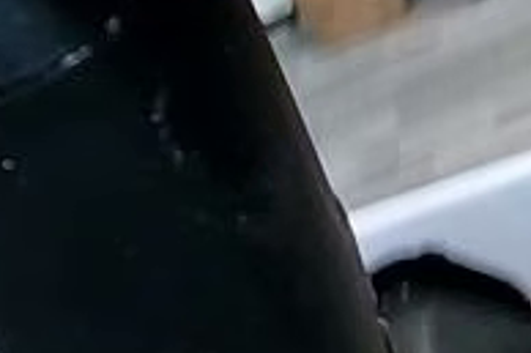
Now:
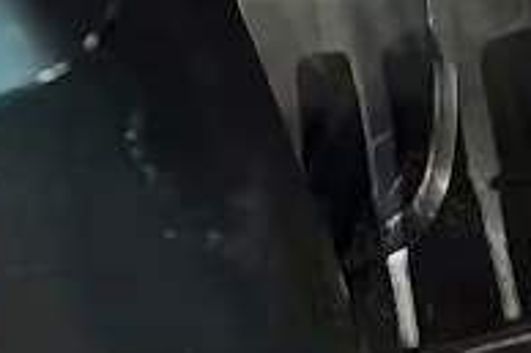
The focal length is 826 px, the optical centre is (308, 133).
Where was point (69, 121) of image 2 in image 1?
on the gripper
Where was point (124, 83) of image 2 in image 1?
on the gripper
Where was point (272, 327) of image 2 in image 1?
on the gripper
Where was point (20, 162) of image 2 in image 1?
on the gripper
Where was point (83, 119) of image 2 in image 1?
on the gripper
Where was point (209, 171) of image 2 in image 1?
on the gripper
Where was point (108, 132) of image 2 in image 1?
on the gripper
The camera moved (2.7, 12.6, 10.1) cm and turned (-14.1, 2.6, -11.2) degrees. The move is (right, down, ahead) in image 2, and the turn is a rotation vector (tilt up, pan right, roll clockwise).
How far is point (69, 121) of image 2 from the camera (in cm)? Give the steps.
Same point in image 1: it moves with the camera, so can't triangulate
Estimated depth ~ 6.2 cm
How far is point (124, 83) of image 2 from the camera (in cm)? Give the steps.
Same point in image 1: it moves with the camera, so can't triangulate
Estimated depth ~ 6.3 cm
